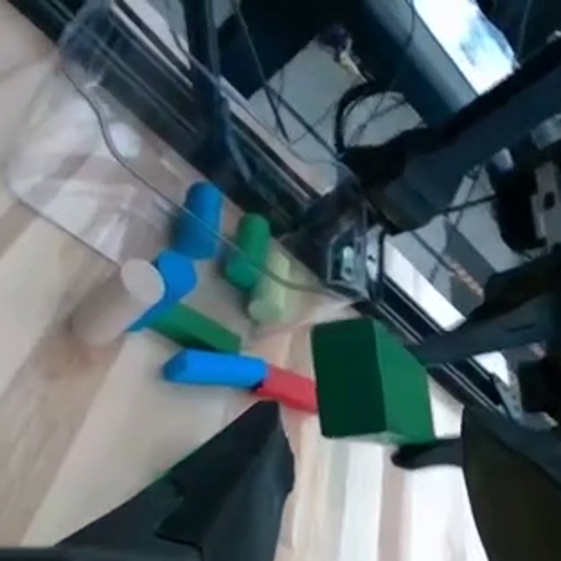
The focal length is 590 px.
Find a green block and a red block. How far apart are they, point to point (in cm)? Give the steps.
Green block: at (373, 387), depth ≈ 11.3 cm
Red block: at (288, 387), depth ≈ 47.0 cm
Gap across the image ≈ 5.2 cm
Depth gap = 47.0 - 11.3 = 35.7 cm
Straight-line distance = √(gap across the image² + depth gap²) = √(5.2² + 35.7²) = 36.1 cm
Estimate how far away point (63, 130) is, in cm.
43.5
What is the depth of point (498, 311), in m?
0.213
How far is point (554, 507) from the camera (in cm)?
7.3
